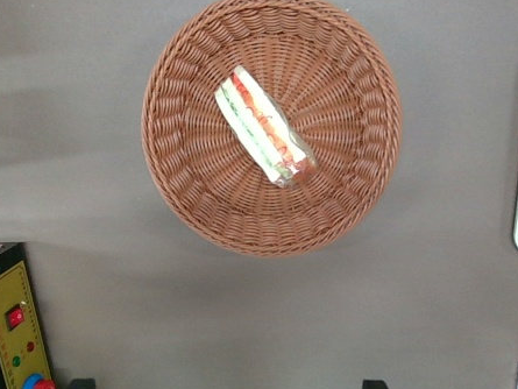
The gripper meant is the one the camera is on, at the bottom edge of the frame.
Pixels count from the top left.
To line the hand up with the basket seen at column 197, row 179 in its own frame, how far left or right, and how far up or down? 0.073m to the left, 0.062m up
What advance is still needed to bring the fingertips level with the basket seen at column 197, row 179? 0.426m
